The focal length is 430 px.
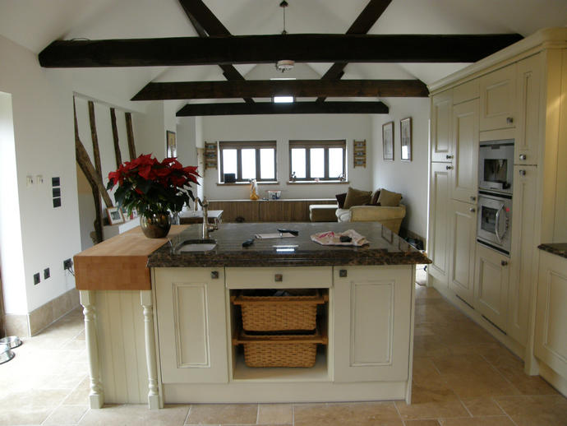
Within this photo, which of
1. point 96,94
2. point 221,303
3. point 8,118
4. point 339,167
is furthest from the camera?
point 339,167

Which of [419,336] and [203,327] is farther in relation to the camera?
[419,336]

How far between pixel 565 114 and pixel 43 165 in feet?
12.5

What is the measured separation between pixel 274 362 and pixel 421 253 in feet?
3.36

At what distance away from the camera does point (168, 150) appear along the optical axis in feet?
23.4

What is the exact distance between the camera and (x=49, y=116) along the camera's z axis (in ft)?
12.1

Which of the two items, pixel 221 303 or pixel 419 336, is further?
pixel 419 336

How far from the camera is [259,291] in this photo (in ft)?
8.38

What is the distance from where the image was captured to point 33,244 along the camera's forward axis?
3457 mm

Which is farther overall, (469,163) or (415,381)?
(469,163)

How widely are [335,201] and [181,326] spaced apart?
707 cm

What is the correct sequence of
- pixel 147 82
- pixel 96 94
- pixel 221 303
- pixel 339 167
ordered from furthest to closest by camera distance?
1. pixel 339 167
2. pixel 147 82
3. pixel 96 94
4. pixel 221 303

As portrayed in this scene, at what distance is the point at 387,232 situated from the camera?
2.80 meters

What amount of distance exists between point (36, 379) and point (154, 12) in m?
3.59

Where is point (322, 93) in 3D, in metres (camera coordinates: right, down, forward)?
(0.55, -1.69, 6.00)

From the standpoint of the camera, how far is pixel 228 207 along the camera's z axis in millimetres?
8922

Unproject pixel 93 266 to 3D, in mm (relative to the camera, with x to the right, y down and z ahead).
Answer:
(-996, 278, 2230)

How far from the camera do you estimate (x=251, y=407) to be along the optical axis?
7.84ft

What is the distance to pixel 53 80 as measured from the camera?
3766mm

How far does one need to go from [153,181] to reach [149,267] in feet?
1.66

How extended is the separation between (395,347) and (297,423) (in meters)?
0.65

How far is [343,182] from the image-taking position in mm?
9375

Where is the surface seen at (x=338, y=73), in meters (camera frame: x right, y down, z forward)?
(0.91, -2.32, 7.09)
